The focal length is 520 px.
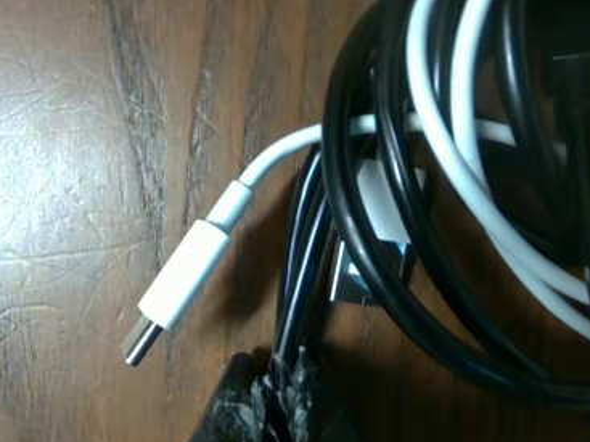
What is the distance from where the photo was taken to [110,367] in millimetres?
99

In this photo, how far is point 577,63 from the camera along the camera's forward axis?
0.293ft

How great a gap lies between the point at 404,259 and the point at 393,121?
2.5 cm

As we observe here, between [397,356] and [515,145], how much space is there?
0.043 m

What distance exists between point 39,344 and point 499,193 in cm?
8.9

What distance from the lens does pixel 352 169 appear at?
3.21 inches

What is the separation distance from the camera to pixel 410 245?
0.090 m

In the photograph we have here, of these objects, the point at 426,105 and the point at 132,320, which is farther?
the point at 132,320

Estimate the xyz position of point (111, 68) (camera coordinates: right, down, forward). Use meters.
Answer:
(-0.034, -0.029, 0.096)

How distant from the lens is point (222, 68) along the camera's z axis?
96 mm

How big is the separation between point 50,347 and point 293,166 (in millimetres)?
59

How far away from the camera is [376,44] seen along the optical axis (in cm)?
8.4

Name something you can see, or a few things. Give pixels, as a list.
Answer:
- white cable (198, 262)

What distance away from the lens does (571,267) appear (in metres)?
0.084

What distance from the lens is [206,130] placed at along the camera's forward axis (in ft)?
0.316

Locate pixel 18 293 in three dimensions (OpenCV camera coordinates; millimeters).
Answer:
(-54, 14, 98)
